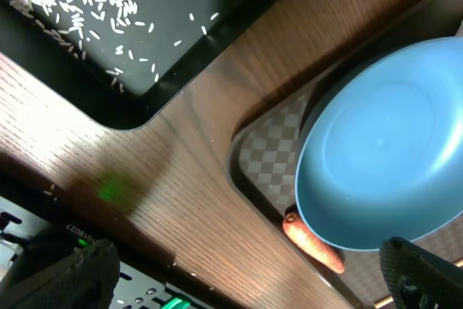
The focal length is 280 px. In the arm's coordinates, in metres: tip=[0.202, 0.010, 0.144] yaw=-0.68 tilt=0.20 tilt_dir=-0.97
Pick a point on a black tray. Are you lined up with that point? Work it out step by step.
Black tray: at (76, 78)
Spot straight below the gripper: (210, 105)
Gap right in the picture ≈ -0.089 m
Gap up in the picture ≈ 0.029 m
Picture right, in the arm's axes = (cos(yaw), sin(yaw)) = (cos(-0.68), sin(-0.68)) = (0.778, -0.629)
Picture up, in the arm's axes = (-sin(yaw), cos(yaw)) = (0.629, 0.778)
Move = gap right × picture right + gap up × picture up = -0.089 × (0.778, -0.629) + 0.029 × (0.629, 0.778) = (-0.051, 0.079) m
Goal = tip + move = (0.202, 0.010) + (-0.051, 0.079) = (0.151, 0.089) m
Length of the move = √((-0.051)² + 0.079²) = 0.094 m
Lined up (within 0.02 m)? 0.094 ≥ 0.02, so no
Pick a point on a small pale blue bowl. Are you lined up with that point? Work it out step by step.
Small pale blue bowl: at (411, 140)
Spot straight below the gripper: (210, 105)
Gap right in the picture ≈ 0.195 m
Gap up in the picture ≈ -0.043 m
Picture right, in the arm's axes = (cos(yaw), sin(yaw)) = (cos(-0.68), sin(-0.68)) = (0.778, -0.629)
Picture up, in the arm's axes = (-sin(yaw), cos(yaw)) = (0.629, 0.778)
Move = gap right × picture right + gap up × picture up = 0.195 × (0.778, -0.629) + (-0.043) × (0.629, 0.778) = (0.125, -0.156) m
Goal = tip + move = (0.202, 0.010) + (0.125, -0.156) = (0.327, -0.146) m
Length of the move = √(0.125² + (-0.156)²) = 0.200 m
Lined up (within 0.02 m)? 0.200 ≥ 0.02, so no
